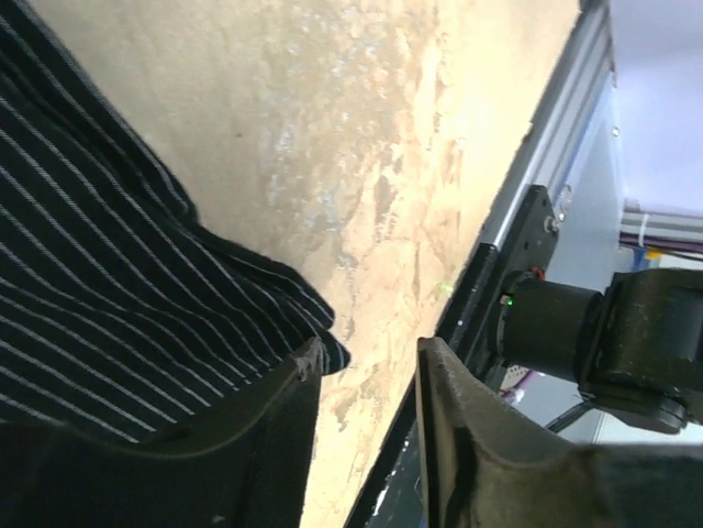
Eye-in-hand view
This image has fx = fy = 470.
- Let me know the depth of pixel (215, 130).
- 15.6 cm.
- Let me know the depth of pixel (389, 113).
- 21.7 cm.
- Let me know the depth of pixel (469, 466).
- 6.6 cm.
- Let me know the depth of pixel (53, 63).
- 11.7 cm.
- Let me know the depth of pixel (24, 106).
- 11.6 cm.
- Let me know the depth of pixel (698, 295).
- 23.0 cm.
